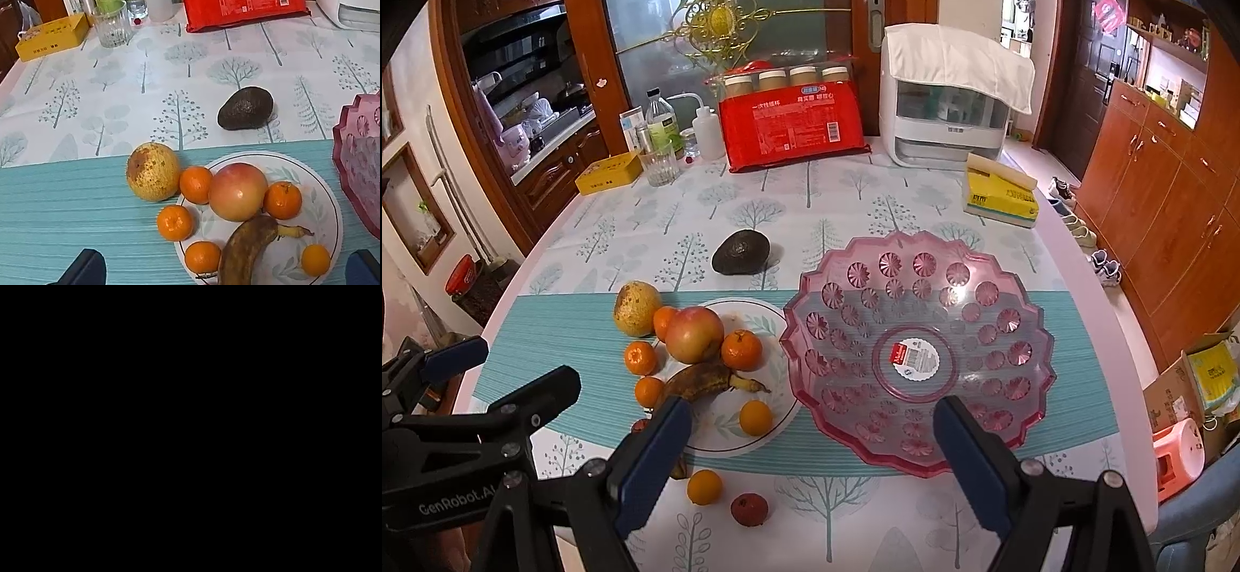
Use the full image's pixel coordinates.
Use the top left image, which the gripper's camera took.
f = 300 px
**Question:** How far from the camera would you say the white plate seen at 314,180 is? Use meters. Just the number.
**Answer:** 0.375

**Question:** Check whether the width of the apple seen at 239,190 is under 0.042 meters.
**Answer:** no

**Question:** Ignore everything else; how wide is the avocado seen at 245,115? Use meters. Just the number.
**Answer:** 0.073

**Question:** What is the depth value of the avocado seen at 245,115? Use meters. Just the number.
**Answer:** 0.396

